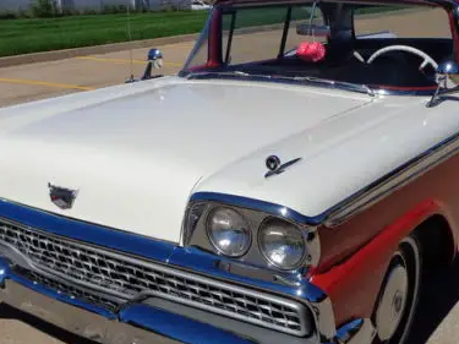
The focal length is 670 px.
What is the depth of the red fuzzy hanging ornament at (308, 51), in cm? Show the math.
Edges: (295, 51), (325, 51)
Actual size ≈ 16.3 cm
Size in the image = 325 − 295 = 30 px
Distance from the camera = focal length × actual size / size in the image = 670 × 16.3 / 30 = 364.0 cm
